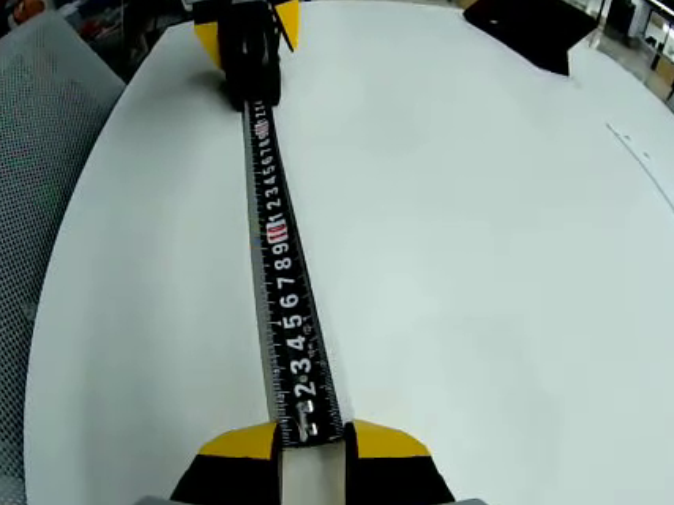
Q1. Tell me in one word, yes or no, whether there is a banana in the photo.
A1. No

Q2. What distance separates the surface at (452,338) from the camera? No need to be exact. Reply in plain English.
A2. The picture puts the surface at (452,338) at a depth of 0.15 m.

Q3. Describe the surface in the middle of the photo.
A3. It is a smooth, plain white tabletop.

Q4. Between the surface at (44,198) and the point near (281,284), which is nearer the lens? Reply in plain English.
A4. Checking the point near (281,284) against the surface at (44,198), the one with less depth is the point near (281,284).

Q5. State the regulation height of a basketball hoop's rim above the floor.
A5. A regulation basketball rim is 10 feet, or about 3.05 metres, above the floor.

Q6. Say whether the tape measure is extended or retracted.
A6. The tape measure is extended, with its numbered strip pulled out.

